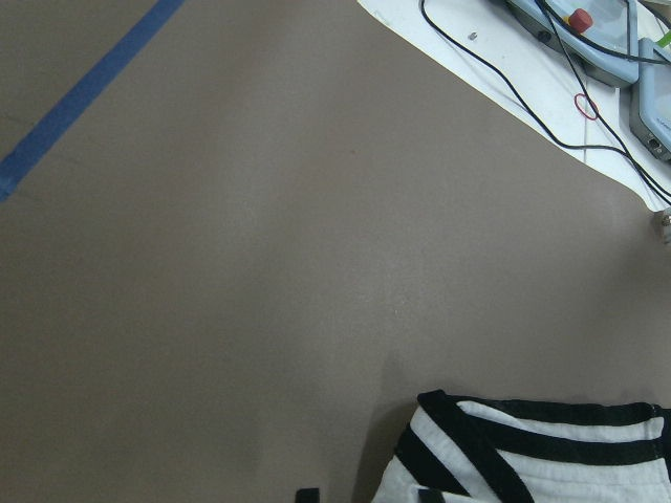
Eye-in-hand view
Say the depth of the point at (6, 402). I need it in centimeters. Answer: ~15.7 centimetres
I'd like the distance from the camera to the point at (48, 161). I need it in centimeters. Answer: ~19.5 centimetres
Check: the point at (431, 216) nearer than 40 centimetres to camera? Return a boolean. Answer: true
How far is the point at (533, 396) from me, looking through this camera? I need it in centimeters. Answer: ~25.8 centimetres
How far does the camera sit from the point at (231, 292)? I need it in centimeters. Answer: ~20.6 centimetres
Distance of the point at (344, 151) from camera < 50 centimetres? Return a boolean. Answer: true
